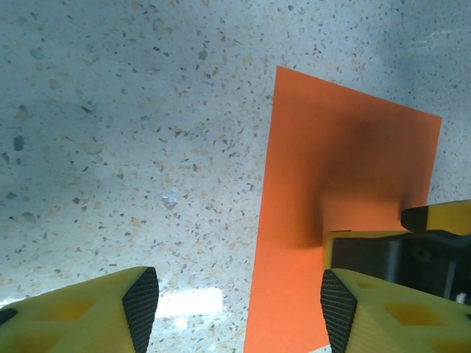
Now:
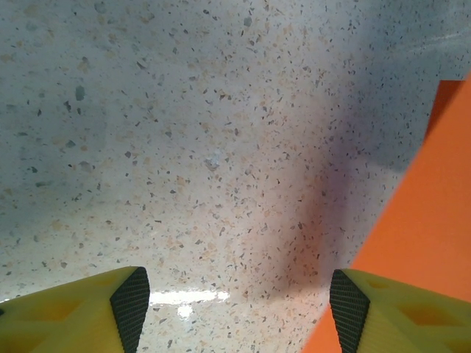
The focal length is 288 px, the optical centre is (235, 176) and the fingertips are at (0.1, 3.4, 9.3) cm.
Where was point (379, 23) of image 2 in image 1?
[346, 45]
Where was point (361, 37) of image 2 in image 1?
[328, 60]
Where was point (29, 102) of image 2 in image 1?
out of view
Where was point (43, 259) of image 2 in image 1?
out of view
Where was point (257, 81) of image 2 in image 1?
[216, 114]
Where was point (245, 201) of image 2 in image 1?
[207, 238]
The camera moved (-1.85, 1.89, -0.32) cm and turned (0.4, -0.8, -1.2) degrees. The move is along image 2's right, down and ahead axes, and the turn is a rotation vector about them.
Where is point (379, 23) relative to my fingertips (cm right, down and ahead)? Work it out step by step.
Same point in image 1: (346, 45)
Lens distortion: small
Corrected for the turn = (346, 45) rotated by (-0.4, 0.8, 1.2) degrees = (353, 49)
Parallax in x = 353 - 379 = -26 px
Pixels from centre = 353 - 235 = 118 px
Depth = (focal length * move right - pixels from centre * move ahead) / parallax = (288 * (-1.85) - 118 * (-0.32)) / (-26) = (-532.8 - (-37.76)) / (-26) = -495.04 / (-26) = 19.0 cm
Right of the camera ~ 9.6 cm
Down from the camera ~ -10.3 cm
Offset = (right, down, depth) - fingertips = (9.6, -10.3, 19.0) - (0.1, 3.4, 9.3) = (9.5, -13.7, 9.7) cm
If I closed now, would that point be between the fingertips? no
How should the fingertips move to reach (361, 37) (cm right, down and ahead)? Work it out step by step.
Same point in image 1: (328, 60)
Lens distortion: small
Corrected for the turn = (328, 60) rotated by (-0.4, 0.8, 1.2) degrees = (335, 64)
Parallax in y = 64 - 37 = 27 px
Pixels from centre = 64 - 176 = -112 px
Depth = (focal length * move down - pixels from centre * move ahead) / parallax = (288 * 1.89 - (-112) * (-0.32)) / 27 = (544.32 - 35.84) / 27 = 508.48 / 27 = 18.8 cm
Right of the camera ~ 8.4 cm
Down from the camera ~ -9.2 cm
Offset = (right, down, depth) - fingertips = (8.4, -9.2, 18.8) - (0.1, 3.4, 9.3) = (8.3, -12.6, 9.5) cm
If I closed now, would that point be between the fingertips? no
